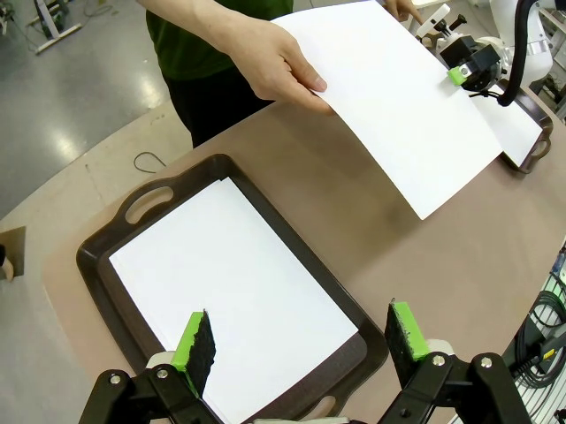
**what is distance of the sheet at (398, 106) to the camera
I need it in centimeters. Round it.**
around 34 centimeters

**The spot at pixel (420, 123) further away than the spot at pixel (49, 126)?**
no

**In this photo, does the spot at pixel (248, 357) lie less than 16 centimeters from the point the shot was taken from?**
no

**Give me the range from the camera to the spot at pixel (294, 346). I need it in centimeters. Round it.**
around 40 centimeters

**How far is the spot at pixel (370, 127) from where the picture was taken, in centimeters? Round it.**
around 32 centimeters

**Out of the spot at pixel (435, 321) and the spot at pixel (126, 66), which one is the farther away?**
the spot at pixel (126, 66)

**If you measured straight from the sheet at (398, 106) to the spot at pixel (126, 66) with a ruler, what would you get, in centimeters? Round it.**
around 203 centimeters

